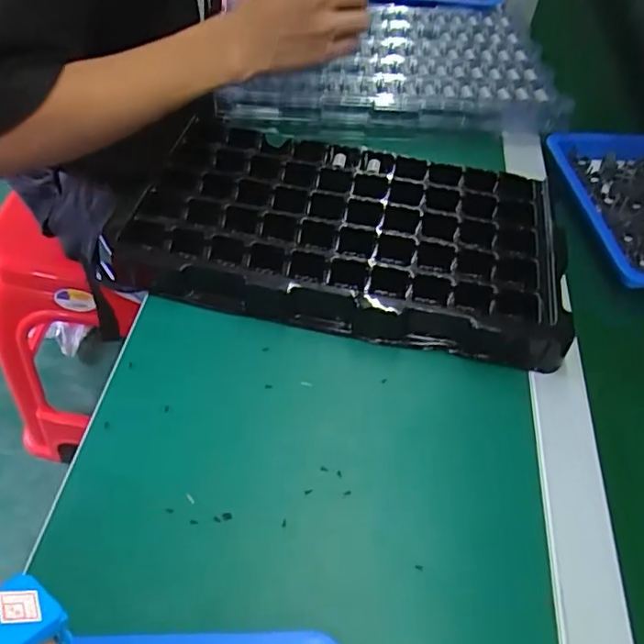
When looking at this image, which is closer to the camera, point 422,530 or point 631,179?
point 422,530

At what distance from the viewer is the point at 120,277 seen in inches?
18.21

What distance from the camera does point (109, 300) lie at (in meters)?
0.759

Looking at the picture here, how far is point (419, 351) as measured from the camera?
44.9cm

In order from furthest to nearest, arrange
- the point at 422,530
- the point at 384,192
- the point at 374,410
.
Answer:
the point at 384,192 → the point at 374,410 → the point at 422,530

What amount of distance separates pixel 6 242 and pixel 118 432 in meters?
0.532

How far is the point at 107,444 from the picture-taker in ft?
1.255

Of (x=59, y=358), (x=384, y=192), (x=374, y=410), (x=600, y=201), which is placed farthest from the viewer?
(x=59, y=358)

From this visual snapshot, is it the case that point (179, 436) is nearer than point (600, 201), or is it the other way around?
point (179, 436)

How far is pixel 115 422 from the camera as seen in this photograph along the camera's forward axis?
15.50 inches

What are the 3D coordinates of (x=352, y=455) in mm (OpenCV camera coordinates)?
(20, 87, 388)

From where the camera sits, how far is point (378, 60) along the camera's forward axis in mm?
666

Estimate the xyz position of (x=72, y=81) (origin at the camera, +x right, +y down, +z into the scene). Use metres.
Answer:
(-0.194, -0.187, 0.462)

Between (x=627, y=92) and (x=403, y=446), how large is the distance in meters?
0.868

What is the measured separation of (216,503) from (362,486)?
92mm

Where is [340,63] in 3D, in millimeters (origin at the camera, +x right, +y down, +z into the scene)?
(19, -267, 614)

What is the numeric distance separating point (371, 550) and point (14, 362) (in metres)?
0.787

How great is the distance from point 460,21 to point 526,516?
608 millimetres

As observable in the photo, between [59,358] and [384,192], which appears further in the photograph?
[59,358]

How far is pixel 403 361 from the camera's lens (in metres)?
0.442

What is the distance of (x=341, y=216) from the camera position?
1.643 feet

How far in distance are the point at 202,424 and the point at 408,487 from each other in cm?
14.2

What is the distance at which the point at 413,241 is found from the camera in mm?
483
